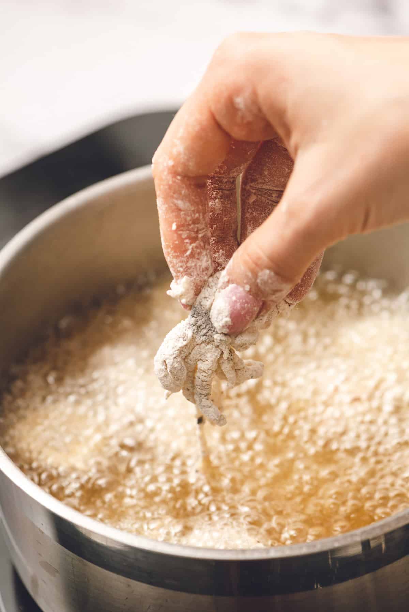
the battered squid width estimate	0.038m
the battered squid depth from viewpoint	0.361m
